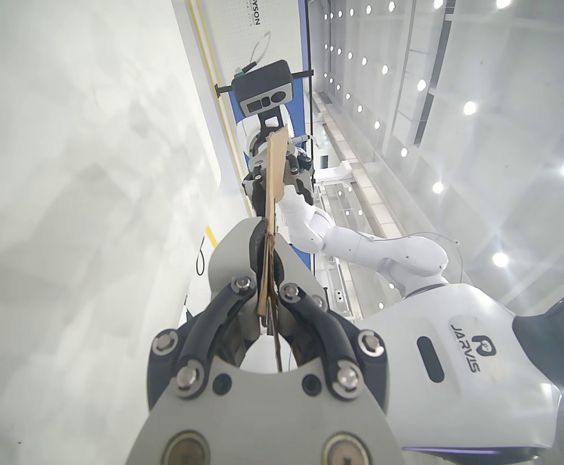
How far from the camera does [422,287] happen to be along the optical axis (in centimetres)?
46.0

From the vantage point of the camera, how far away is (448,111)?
3806 mm

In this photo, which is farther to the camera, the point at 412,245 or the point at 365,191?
the point at 365,191

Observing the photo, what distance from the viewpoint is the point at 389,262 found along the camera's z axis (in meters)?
0.542

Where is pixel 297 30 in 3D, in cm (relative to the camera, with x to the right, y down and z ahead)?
(29.5, -214.9, 207.9)

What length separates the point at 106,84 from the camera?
226mm

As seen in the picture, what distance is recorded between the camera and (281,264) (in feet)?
0.346

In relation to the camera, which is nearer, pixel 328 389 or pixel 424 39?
pixel 328 389

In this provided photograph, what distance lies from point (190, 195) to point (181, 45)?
0.317 meters

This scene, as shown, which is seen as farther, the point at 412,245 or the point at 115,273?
the point at 412,245

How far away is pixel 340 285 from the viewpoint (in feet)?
17.382

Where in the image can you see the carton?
[274, 171]

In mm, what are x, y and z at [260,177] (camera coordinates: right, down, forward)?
(-11, -76, 272)

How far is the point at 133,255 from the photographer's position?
0.846 feet

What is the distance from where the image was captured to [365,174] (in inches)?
248.13

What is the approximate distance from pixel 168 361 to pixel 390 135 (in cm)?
676.7

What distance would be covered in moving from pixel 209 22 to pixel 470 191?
489.9 centimetres

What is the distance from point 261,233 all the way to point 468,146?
5.296 meters
